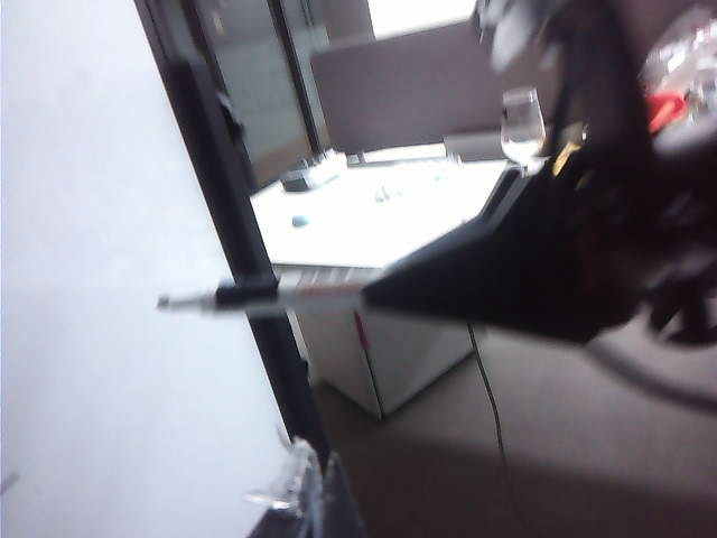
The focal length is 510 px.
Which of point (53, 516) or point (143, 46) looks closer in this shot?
point (53, 516)

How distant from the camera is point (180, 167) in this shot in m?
0.391

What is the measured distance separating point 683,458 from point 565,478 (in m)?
0.302

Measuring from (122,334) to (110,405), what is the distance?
46 mm

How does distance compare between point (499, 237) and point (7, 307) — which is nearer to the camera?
point (499, 237)

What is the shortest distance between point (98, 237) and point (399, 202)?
0.941 meters

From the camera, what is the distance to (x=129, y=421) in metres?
0.348

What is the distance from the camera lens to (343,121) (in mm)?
1530

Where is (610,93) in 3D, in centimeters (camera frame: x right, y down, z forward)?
(8.2, -6.0, 17.2)

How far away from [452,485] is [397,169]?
2.925ft

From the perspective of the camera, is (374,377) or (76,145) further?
(374,377)

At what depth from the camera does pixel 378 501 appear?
1.398m

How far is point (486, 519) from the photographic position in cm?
127.8

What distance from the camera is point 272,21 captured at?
320.2 centimetres

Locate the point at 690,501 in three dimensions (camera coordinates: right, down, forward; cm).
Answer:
(76.3, 54.7, 120.2)

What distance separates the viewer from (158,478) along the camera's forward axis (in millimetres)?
370

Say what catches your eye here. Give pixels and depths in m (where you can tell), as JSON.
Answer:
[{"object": "pen", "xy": [259, 296], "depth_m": 0.217}, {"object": "white table", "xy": [370, 214], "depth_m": 1.188}, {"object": "thin cable", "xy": [489, 390]}, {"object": "glass", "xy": [521, 124]}]

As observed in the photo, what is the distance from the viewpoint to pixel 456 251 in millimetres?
190
